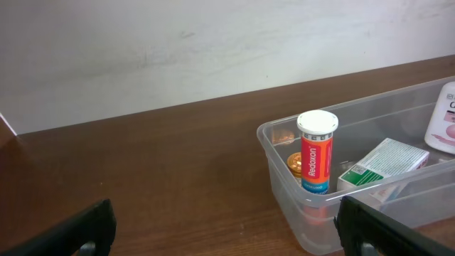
lateral gap from the gripper to the green-and-white cardboard carton at pixel column 387, row 163: right by 8 inches
lateral gap from the gripper to the white cap at pixel column 318, row 123: right by 3 inches
the pink label at pixel column 443, row 113 horizontal side vs hand: right
forward distance from the fingertips along the approach axis to the white cap at pixel column 318, row 123: 4 inches
approach-axis distance from the gripper tips to the pink label at pixel column 443, row 113: 9 inches
